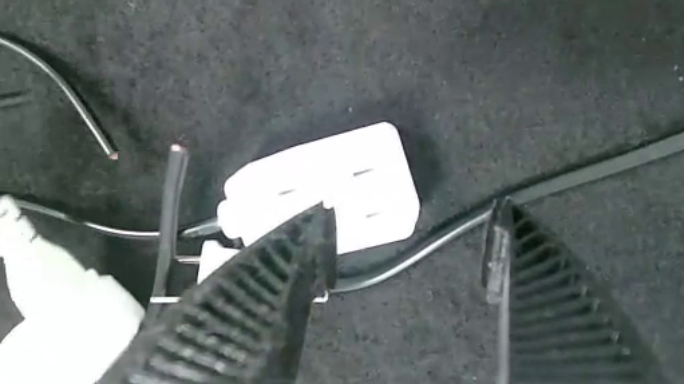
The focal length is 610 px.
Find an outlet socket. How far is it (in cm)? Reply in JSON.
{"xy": [325, 183], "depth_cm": 15.9}
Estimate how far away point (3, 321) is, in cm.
21.3
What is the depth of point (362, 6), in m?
0.17
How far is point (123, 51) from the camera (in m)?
0.18
